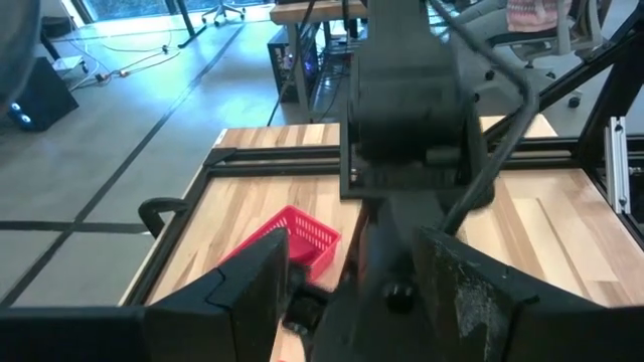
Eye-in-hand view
right shift needed to reach the red basket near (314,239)? (yes/no)

No.

Along the gripper's pointing direction, would the red basket lie beyond a 0.8 m advance? (yes/no)

No.

